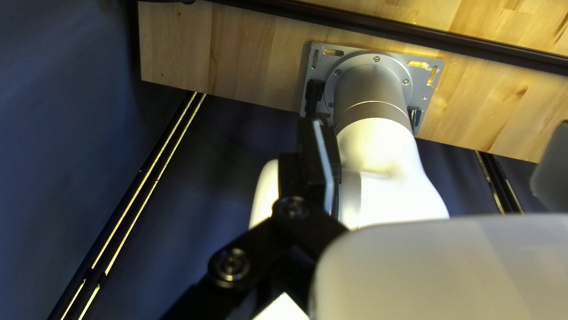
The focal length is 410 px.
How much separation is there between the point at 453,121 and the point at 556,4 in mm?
188

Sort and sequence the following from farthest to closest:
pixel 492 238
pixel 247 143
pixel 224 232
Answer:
pixel 247 143 > pixel 224 232 > pixel 492 238

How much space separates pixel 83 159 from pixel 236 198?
338 mm

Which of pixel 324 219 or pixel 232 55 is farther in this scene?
pixel 232 55

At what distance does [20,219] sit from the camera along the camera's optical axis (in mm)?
445

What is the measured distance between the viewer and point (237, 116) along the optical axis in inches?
39.02

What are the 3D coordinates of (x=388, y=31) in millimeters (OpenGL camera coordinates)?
(136, 167, -531)

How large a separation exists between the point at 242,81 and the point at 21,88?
29.7 centimetres

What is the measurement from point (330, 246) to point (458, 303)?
23 millimetres

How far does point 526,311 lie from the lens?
0.065m

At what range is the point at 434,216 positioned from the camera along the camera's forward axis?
13.65 inches

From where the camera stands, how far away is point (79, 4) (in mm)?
458

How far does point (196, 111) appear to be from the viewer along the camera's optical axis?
0.964 metres

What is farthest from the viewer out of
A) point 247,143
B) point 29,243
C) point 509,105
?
point 247,143

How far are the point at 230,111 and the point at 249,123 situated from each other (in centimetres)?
5.8

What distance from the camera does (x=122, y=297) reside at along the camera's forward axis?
64.1 cm

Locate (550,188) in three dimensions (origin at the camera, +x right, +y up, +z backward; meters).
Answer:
(0.093, -0.010, -0.148)

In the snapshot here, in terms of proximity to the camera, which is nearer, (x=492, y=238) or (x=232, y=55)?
(x=492, y=238)

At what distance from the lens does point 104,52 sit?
536 millimetres

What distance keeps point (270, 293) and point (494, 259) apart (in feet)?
0.173

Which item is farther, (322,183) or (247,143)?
(247,143)

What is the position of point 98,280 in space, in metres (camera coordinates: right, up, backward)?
(-0.297, -0.192, -0.643)

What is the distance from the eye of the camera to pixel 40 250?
1.649 feet
